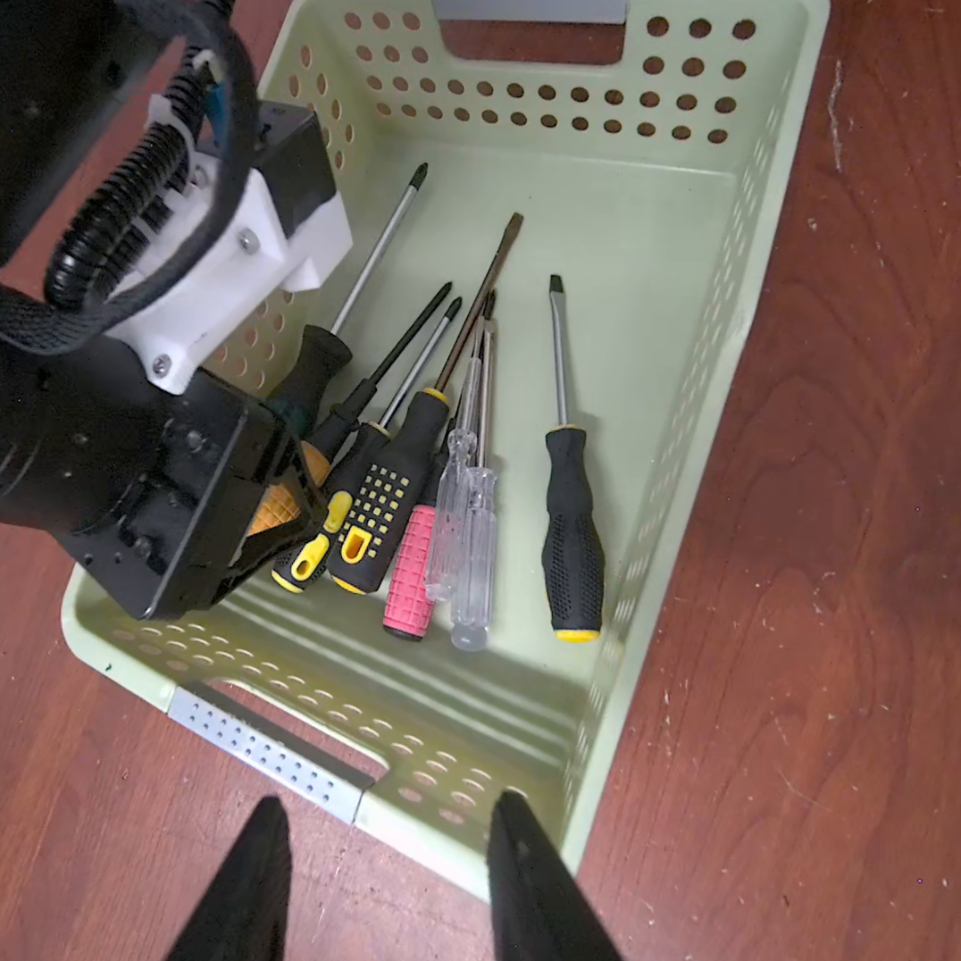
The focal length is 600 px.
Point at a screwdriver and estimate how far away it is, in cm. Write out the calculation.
Pixel: (294, 571)
Endpoints: (285, 587), (459, 298)
Size in pixels = √((459 - 285)² + (587 - 298)²) = 337 px
Physical size ≈ 15.5 cm
Depth = focal length × physical size / size in pixels = 600 × 15.5 / 337 = 27.6 cm
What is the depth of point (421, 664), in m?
0.274
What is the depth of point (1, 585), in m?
0.367
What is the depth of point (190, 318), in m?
0.172
